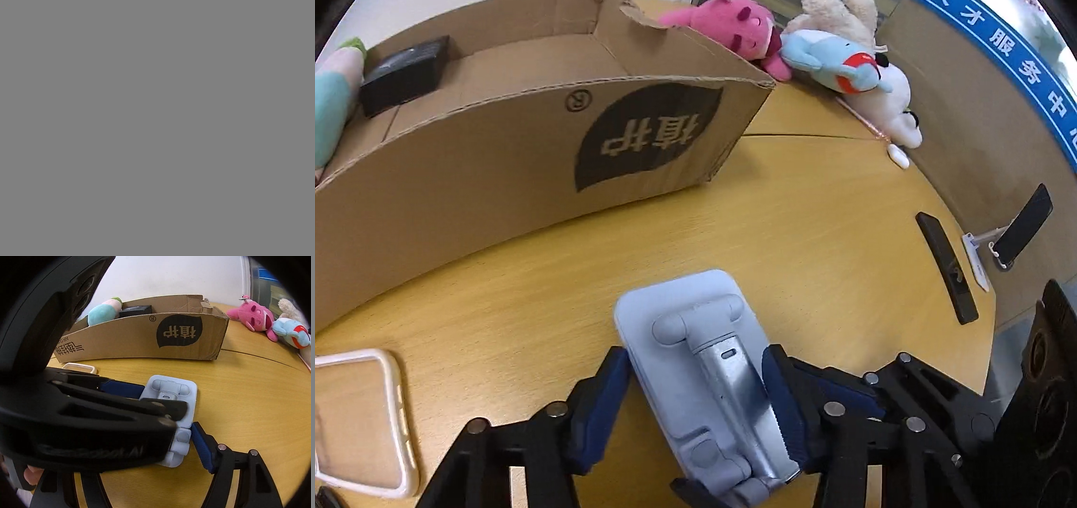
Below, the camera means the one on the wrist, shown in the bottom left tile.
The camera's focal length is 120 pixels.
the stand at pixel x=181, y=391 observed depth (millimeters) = 131
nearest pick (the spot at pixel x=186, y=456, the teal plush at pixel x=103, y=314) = spot at pixel x=186, y=456
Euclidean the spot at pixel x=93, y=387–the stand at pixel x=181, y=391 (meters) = 0.10
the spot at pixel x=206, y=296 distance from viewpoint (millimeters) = 639
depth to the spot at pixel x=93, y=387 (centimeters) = 11
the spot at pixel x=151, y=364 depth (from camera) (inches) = 8
